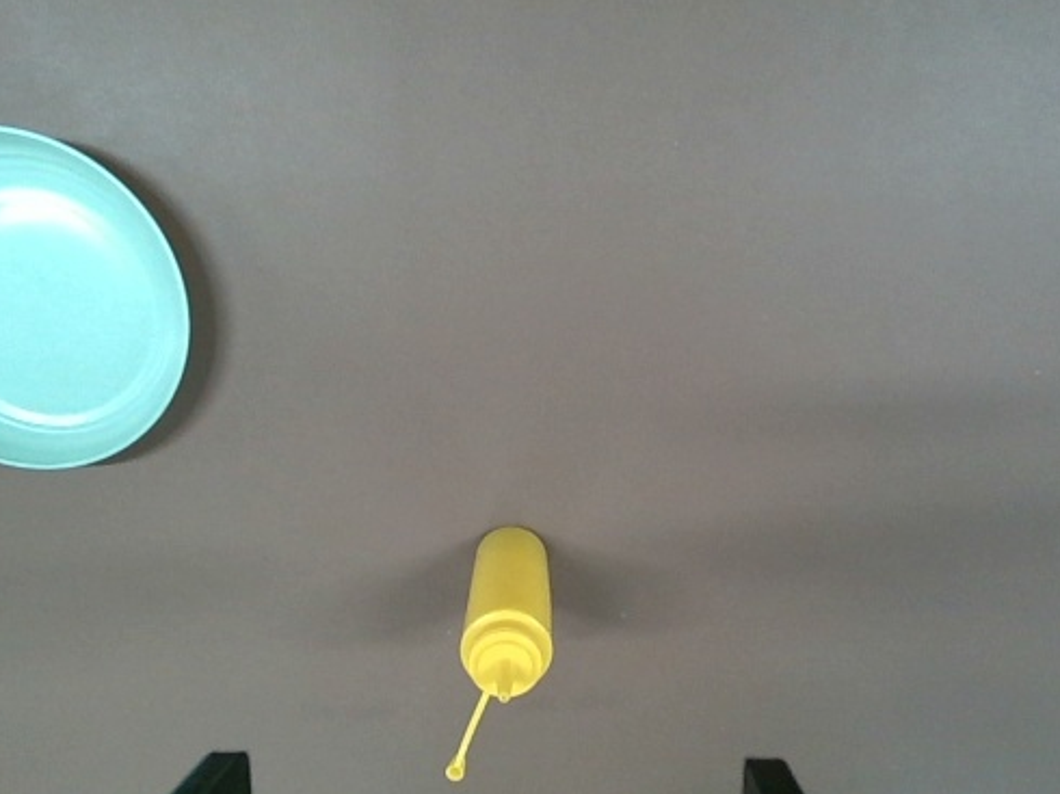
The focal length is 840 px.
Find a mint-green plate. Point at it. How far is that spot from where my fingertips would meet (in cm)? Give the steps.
Where the fingertips would meet: at (503, 775), depth: about 16.4 cm
Mint-green plate: at (22, 284), depth: about 50.2 cm
Forward = object depth - fingertip depth = 50.2 - 16.4 = 33.8 cm
Right of the fingertips: about -31.4 cm
Down from the fingertips: about -17.3 cm
Straight-line distance = sqrt(forward^2 + right^2 + down^2) = sqrt(33.8^2 + (-31.4)^2 + (-17.3)^2) = 49.3 cm
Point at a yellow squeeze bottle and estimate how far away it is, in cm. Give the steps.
Position in the image: (507, 641)
Edges: (462, 650), (550, 661)
Apparent size = sqrt((550 - 462)^2 + (661 - 650)^2) = 89 px
Real size: about 4.6 cm
Depth = focal length * real size / apparent size = 840 * 4.6 / 89 = 43.4 cm
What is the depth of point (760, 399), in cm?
53.8
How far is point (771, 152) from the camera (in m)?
0.495
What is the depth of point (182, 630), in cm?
57.8
